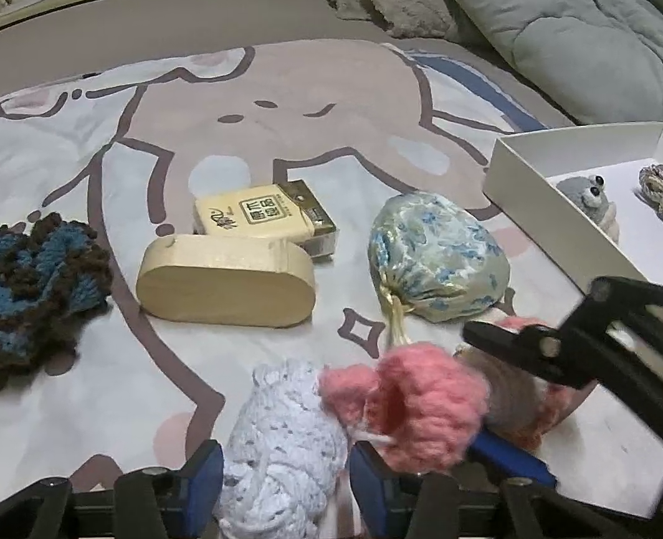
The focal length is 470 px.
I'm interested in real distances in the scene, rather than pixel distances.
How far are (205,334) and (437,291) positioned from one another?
0.12m

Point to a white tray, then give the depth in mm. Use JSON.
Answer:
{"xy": [561, 213], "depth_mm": 285}

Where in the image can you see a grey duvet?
(599, 1)

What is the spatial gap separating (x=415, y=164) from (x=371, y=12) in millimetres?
524

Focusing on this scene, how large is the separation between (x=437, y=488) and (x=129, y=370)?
0.17m

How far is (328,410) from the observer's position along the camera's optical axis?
0.16 m

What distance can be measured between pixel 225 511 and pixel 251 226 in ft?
0.54

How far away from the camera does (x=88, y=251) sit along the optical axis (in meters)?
0.22

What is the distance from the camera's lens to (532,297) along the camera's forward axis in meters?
0.29

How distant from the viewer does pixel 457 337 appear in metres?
0.26

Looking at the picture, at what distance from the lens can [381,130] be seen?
1.329 feet

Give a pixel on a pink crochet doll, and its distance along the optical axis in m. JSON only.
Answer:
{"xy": [418, 400], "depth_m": 0.142}

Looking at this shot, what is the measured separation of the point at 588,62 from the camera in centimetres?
50.8

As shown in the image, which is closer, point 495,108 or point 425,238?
point 425,238

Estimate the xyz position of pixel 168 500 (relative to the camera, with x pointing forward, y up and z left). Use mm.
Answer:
(91, -52, 37)

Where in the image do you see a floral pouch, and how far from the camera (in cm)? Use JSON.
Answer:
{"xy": [437, 257], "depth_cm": 25.9}

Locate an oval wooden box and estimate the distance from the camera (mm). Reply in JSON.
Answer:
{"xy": [225, 288], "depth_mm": 224}

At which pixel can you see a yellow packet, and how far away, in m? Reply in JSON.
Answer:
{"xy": [263, 216], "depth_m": 0.268}

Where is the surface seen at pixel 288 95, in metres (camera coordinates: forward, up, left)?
(0.442, 0.176, 0.039)

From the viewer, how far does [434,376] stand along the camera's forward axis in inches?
5.71

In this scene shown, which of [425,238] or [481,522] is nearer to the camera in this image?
[481,522]

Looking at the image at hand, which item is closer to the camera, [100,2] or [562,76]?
[562,76]

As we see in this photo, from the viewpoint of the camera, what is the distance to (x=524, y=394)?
0.17 meters
